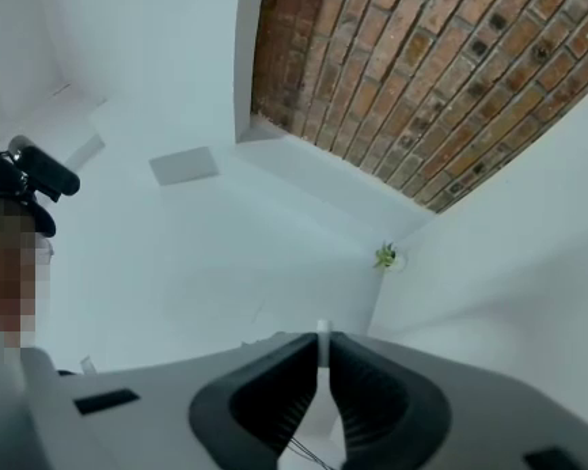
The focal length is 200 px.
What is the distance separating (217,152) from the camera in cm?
69.9

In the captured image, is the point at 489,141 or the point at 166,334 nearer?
the point at 489,141

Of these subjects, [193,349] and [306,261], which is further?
[306,261]

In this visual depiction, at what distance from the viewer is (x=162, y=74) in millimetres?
544

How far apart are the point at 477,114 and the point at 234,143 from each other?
75.5 cm

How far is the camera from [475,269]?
27.6cm

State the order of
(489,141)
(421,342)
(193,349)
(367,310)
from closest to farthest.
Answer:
(421,342)
(489,141)
(193,349)
(367,310)

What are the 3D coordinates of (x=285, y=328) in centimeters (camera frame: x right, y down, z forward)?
(-3.0, 28.7, 60.7)

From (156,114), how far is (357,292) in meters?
1.048

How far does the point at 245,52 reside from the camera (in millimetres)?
449

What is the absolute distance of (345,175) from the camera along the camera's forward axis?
0.704 metres

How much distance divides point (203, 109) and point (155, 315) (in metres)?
0.672

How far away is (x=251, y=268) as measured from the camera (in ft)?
2.209

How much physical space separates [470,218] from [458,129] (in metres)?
0.281

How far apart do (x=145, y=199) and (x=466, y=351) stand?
102.1 centimetres

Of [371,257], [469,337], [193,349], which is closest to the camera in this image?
[469,337]

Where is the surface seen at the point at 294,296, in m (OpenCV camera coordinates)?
(-0.002, 0.200, 0.653)

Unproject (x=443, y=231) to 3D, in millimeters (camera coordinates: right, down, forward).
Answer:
(354, -8, 413)

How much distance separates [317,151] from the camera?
72.5 cm

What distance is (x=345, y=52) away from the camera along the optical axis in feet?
1.385

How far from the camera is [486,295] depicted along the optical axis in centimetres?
23.4

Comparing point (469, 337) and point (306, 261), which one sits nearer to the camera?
point (469, 337)

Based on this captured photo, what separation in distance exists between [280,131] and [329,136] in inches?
7.72
